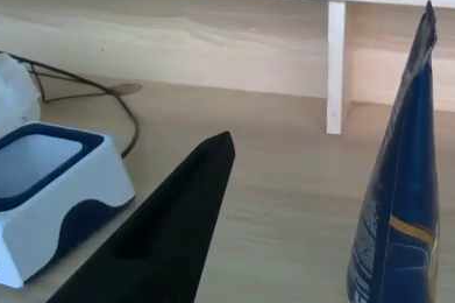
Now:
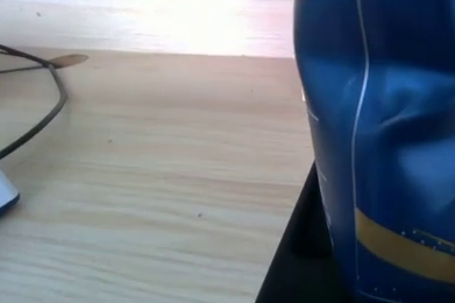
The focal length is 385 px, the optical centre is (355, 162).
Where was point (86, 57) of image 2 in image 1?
[140, 87]
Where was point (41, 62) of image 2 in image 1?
[104, 89]
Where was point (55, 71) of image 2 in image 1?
[120, 98]
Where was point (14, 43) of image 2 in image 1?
[81, 72]
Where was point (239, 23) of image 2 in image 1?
[272, 68]
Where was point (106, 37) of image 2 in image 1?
[158, 71]
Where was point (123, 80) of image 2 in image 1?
[180, 109]
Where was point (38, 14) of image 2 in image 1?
[103, 50]
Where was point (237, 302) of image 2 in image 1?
[303, 267]
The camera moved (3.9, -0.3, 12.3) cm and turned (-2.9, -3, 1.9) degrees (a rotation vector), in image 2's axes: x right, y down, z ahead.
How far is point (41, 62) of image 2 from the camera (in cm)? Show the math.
Match in image 1: (104, 89)
Lens distortion: small
Without the rotation = (104, 89) rotated by (2.9, 3, -1.9) degrees = (127, 79)
Shift in x = 127 - 41 = 86 px
Pixels from centre = 127 - 355 = -228 px
Depth = (focal length * move right - pixels from centre * move ahead) / shift = (385 * 3.9 - (-228) * 12.3) / 86 = (1501.5 - (-2804.4)) / 86 = 4305.9 / 86 = 50.1 cm
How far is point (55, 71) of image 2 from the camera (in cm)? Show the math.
Match in image 1: (120, 98)
Lens distortion: small
Without the rotation = (120, 98) rotated by (2.9, 3, -1.9) degrees = (143, 87)
Shift in x = 143 - 55 = 88 px
Pixels from centre = 143 - 355 = -212 px
Depth = (focal length * move right - pixels from centre * move ahead) / shift = (385 * 3.9 - (-212) * 12.3) / 88 = (1501.5 - (-2607.6)) / 88 = 4109.1 / 88 = 46.7 cm
